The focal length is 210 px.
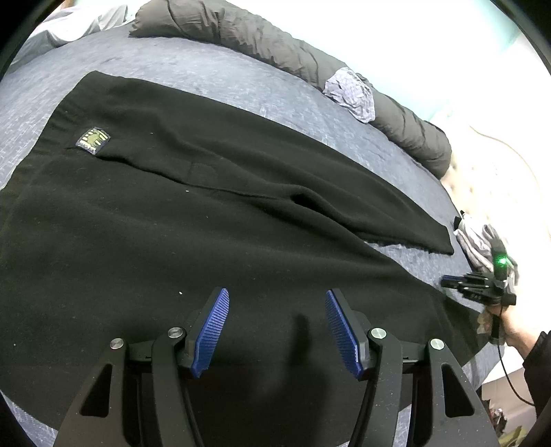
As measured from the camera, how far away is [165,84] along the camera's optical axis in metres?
0.255

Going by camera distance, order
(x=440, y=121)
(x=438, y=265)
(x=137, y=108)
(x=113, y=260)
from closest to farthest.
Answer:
(x=113, y=260), (x=137, y=108), (x=438, y=265), (x=440, y=121)

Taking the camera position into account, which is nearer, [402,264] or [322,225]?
[322,225]

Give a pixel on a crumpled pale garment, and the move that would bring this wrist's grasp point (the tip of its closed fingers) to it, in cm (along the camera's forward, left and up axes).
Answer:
[351,93], offset (59.0, -32.6, 63.6)

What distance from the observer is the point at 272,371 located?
0.400ft

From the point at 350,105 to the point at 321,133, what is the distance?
0.516 metres

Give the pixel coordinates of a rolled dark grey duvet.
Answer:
(276,45)

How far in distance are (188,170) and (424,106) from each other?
158.9 centimetres

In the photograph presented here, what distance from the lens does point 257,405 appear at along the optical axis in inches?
4.04

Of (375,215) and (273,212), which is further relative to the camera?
(375,215)

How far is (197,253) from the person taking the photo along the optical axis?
14.0cm

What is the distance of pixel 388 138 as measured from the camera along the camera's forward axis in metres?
0.873

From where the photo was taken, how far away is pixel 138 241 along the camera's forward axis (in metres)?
0.121

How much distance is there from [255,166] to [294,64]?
2.387 feet

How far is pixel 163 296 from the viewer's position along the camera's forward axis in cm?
11.7

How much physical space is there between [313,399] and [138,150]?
0.258m

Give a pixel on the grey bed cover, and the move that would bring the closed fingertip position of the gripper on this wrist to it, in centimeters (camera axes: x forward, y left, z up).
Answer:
(241, 83), offset (26.3, 7.9, 38.1)

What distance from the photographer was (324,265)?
0.192m

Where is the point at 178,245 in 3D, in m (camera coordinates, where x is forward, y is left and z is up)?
(0.135, 0.068, -0.009)

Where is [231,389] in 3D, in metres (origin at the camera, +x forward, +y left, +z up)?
(0.104, 0.028, -0.098)
